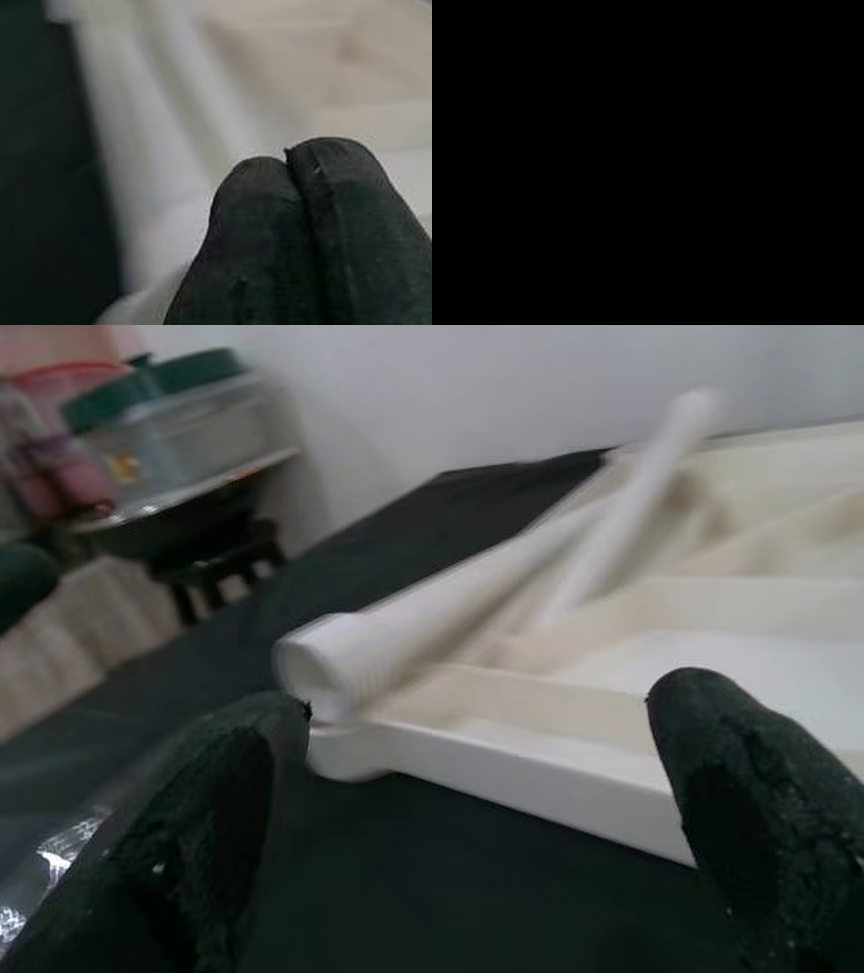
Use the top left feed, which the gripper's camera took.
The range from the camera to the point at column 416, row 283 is six centimetres.
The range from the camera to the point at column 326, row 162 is eight centimetres.
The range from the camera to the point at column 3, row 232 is thirty-five centimetres.
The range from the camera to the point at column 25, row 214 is thirty-six centimetres.
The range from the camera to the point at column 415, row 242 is seven centimetres.
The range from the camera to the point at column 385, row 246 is seven centimetres.
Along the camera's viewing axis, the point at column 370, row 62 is fifty centimetres out.
